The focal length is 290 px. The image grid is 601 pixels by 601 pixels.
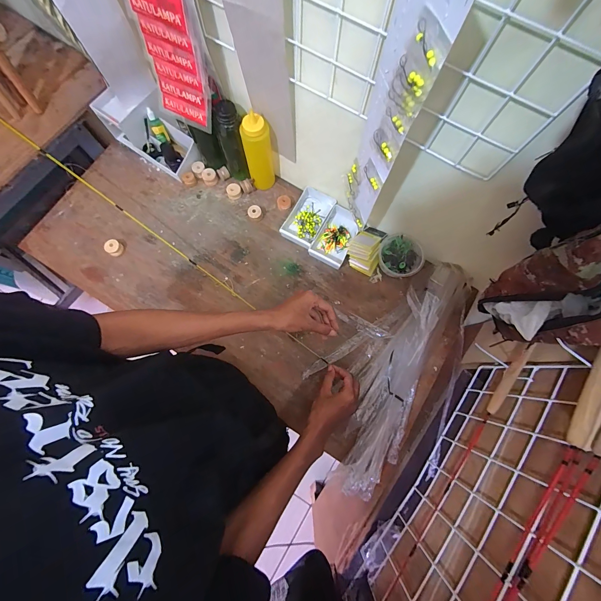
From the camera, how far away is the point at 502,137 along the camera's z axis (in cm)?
37.2

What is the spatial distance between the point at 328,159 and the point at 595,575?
0.660m

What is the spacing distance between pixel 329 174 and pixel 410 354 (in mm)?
413

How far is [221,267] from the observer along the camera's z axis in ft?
2.261

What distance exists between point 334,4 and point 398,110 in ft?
0.483

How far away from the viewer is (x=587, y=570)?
0.274 m

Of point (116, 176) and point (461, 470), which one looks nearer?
point (461, 470)

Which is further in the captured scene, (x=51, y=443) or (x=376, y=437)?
(x=376, y=437)

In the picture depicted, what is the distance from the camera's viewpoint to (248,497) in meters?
0.421

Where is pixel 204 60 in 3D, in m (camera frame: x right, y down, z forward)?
(-0.162, -0.405, 0.492)

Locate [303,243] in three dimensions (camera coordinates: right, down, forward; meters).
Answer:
(0.006, -0.132, 0.670)

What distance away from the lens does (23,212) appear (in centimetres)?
104.1

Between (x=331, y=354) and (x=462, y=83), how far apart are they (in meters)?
0.496

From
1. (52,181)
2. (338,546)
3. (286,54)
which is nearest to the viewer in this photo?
(286,54)

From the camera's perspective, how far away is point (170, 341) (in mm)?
431

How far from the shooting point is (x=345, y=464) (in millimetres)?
577

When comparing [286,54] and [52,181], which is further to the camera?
[52,181]

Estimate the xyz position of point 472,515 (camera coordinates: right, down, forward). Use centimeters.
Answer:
(25.2, 31.5, 42.8)

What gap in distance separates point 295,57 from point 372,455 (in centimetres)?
67.6

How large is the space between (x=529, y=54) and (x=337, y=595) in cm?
78.5

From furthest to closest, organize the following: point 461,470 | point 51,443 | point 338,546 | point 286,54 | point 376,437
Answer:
point 338,546 → point 376,437 → point 461,470 → point 286,54 → point 51,443

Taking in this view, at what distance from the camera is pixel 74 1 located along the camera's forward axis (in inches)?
18.69

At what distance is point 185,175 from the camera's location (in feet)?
2.321
